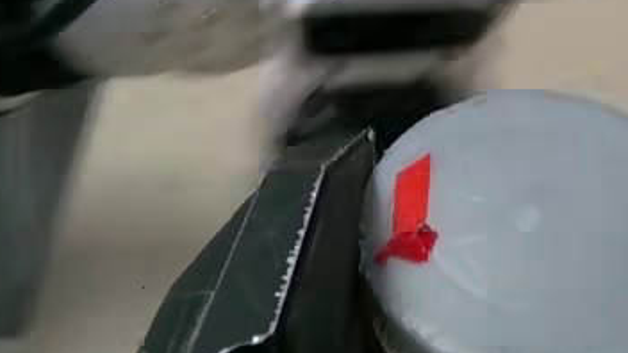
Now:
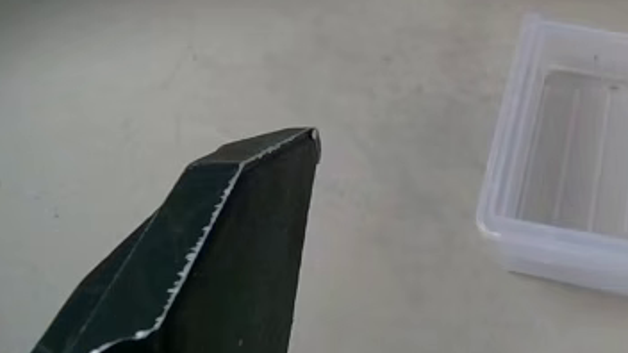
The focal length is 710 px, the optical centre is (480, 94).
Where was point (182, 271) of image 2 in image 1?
on the gripper
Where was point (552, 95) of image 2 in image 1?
out of view
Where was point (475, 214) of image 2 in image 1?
out of view
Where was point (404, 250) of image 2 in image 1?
out of view
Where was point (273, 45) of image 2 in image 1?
out of view
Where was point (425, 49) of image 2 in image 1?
out of view
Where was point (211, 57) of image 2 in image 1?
out of view
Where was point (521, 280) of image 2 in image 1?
out of view
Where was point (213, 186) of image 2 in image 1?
on the gripper
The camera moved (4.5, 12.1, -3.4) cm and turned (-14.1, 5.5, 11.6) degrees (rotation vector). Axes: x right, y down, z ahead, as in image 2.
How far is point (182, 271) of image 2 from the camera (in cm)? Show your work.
In image 1: it moves with the camera, so can't triangulate
Depth by eye: about 6.3 cm
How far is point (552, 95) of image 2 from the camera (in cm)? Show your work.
In image 1: out of view, so can't triangulate
Depth by eye: about 28.0 cm
